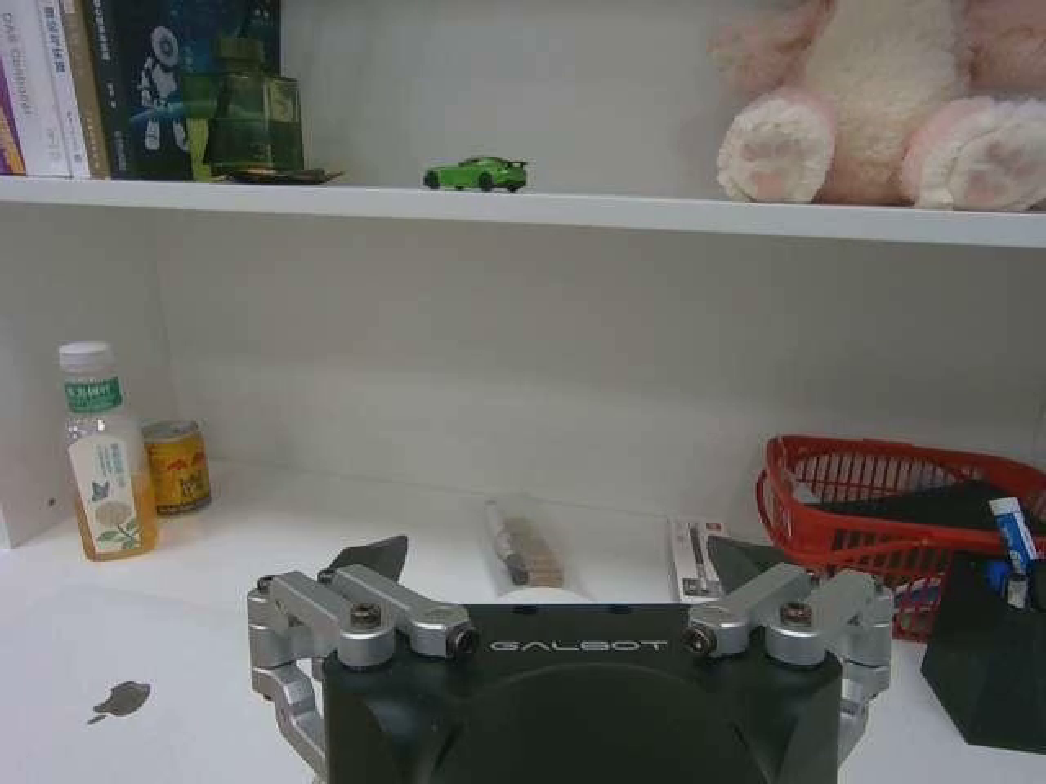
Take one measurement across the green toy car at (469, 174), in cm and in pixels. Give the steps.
Physical span: about 7.9 cm
Edges: (425, 174), (527, 174)
Apparent span = 527 - 425 = 102 px
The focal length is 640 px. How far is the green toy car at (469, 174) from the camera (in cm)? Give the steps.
Depth = focal length * physical span / apparent span = 640 * 7.9 / 102 = 49.6 cm
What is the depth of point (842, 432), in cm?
65.0
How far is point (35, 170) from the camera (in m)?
0.550
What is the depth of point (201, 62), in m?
0.571
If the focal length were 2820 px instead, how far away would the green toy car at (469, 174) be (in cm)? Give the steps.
Depth = focal length * physical span / apparent span = 2820 * 7.9 / 102 = 218.4 cm
